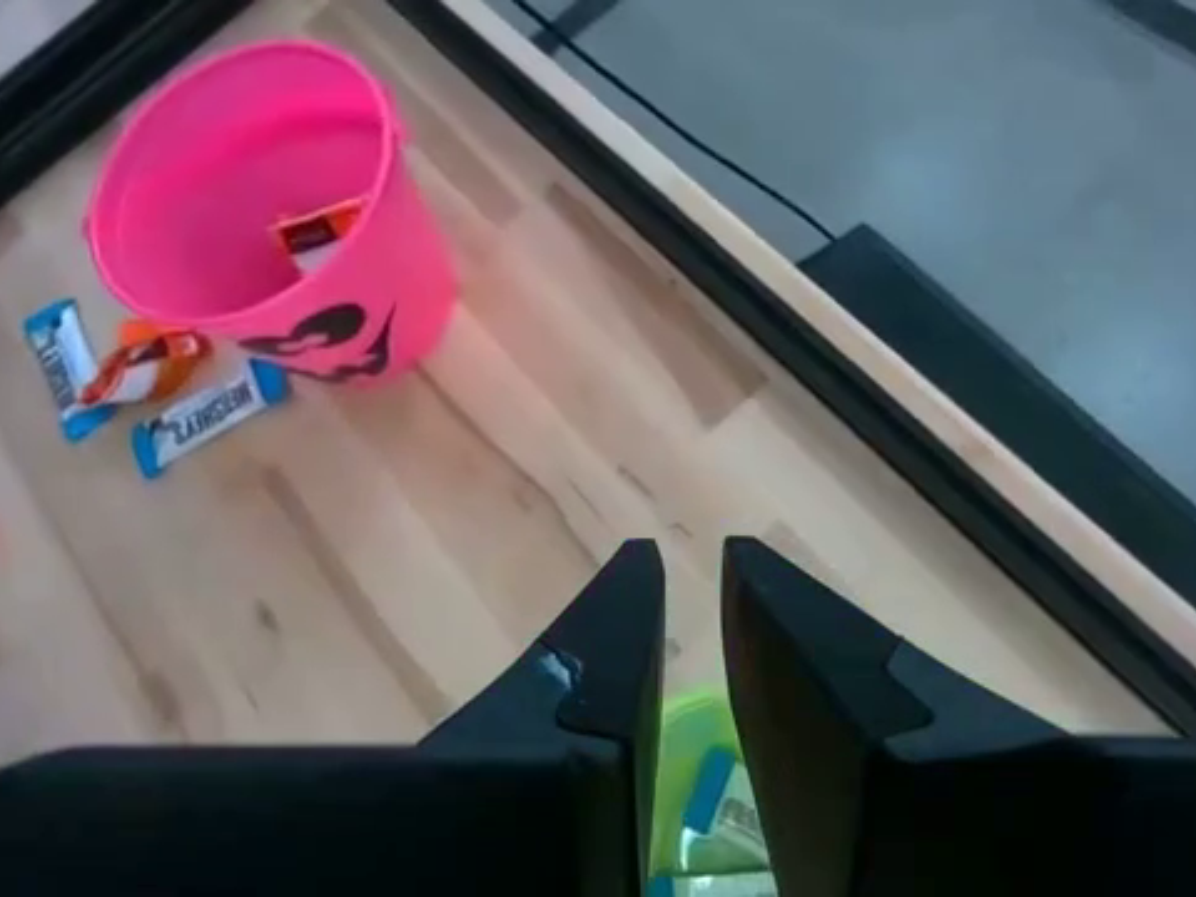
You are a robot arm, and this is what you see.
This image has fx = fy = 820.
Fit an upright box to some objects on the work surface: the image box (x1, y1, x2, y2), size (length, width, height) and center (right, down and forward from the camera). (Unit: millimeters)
1. pink bucket: [85, 40, 456, 381], [142, 142, 112], [-144, -104, 412] mm

